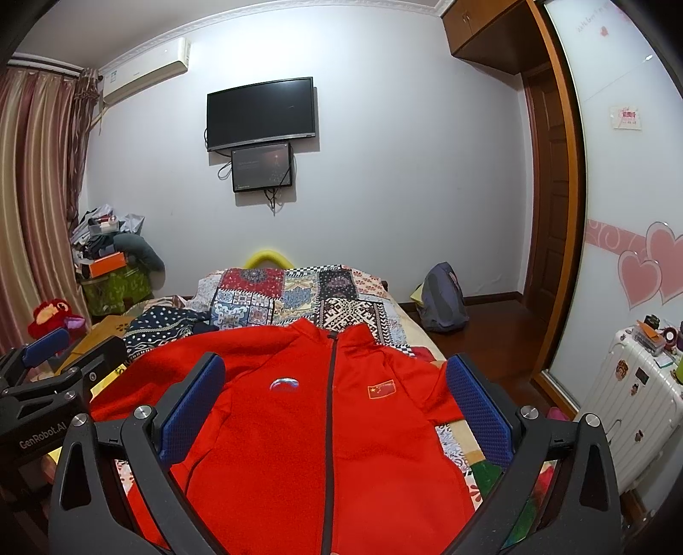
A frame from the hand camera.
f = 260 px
Depth comparison of pixel (413, 235) and pixel (256, 382): the farther is pixel (413, 235).
The camera's distance to pixel (365, 222) comes out to 1.70 metres.
The range from the camera to pixel (214, 232) is 1.67 metres.
